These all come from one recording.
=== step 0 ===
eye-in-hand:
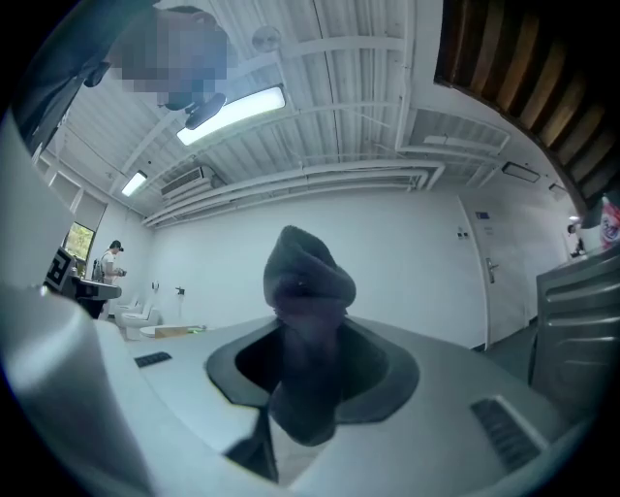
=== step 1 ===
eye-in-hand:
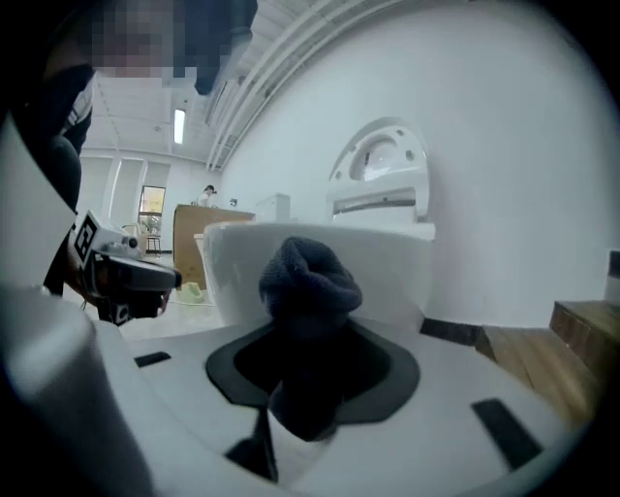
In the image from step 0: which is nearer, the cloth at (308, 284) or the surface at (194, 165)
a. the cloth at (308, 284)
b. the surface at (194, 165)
a
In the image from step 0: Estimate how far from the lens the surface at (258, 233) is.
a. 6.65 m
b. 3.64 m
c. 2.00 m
c
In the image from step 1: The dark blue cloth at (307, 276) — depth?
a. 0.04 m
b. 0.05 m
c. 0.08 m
c
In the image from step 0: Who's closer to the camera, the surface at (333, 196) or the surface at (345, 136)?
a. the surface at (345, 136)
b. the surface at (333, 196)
a
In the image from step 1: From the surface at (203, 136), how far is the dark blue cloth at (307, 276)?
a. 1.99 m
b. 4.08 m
b
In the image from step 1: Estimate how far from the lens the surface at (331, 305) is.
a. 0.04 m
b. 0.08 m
b
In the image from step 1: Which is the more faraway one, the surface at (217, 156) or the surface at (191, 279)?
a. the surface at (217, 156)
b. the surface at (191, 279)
a
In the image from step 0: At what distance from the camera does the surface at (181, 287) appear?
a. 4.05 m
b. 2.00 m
b
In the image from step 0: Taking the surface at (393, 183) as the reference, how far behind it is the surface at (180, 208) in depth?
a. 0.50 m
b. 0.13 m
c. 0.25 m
a
